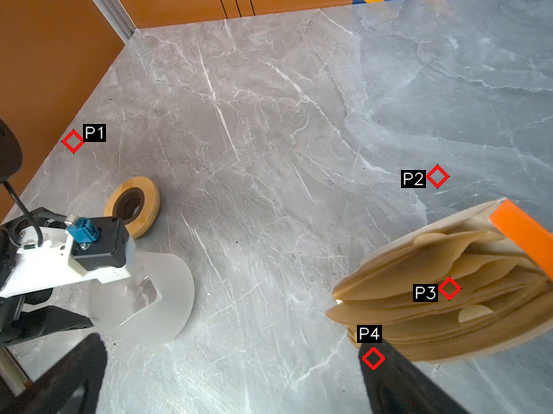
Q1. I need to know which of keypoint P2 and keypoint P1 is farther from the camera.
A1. keypoint P1

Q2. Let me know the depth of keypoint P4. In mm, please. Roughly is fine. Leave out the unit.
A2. 95

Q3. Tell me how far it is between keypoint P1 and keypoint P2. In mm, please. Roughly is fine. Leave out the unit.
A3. 679

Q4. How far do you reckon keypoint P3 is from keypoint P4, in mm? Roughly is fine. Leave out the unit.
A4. 123

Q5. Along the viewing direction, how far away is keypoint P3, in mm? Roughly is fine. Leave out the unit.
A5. 189

